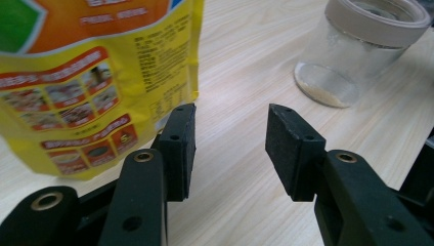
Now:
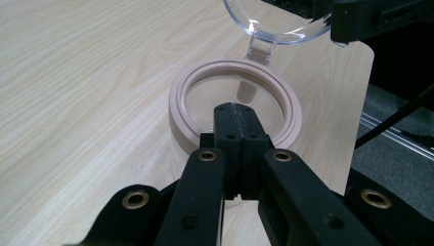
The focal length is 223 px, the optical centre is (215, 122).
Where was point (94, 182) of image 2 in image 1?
[238, 67]
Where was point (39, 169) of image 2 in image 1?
[203, 51]
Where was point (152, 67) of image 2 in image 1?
[273, 16]
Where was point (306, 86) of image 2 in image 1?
hidden
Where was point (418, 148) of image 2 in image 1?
out of view
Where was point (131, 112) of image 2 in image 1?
[260, 37]
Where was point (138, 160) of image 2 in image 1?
[267, 63]
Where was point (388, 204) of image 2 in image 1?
on the gripper
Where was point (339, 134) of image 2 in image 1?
[433, 90]
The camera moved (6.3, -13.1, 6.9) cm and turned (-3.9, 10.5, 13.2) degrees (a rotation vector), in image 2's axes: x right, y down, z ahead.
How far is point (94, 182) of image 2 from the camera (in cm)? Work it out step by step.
Same point in image 1: (238, 67)
Lens distortion: small
Corrected for the turn = (238, 67) rotated by (3.9, -10.5, -13.2) degrees = (182, 51)
Parallax in y = 51 - 182 = -131 px
Pixels from centre = 51 - 122 = -71 px
Depth = (focal length * move down - pixels from centre * move ahead) / parallax = (223 * (-13.1) - (-71) * 6.9) / (-131) = (-2921.3 - (-489.9)) / (-131) = -2431.4 / (-131) = 18.6 cm
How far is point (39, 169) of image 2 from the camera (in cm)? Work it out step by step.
Same point in image 1: (203, 51)
Lens distortion: small
Corrected for the turn = (203, 51) rotated by (3.9, -10.5, -13.2) degrees = (142, 41)
Parallax in y = 41 - 169 = -128 px
Pixels from centre = 41 - 122 = -81 px
Depth = (focal length * move down - pixels from centre * move ahead) / parallax = (223 * (-13.1) - (-81) * 6.9) / (-128) = (-2921.3 - (-558.9)) / (-128) = -2362.4 / (-128) = 18.5 cm
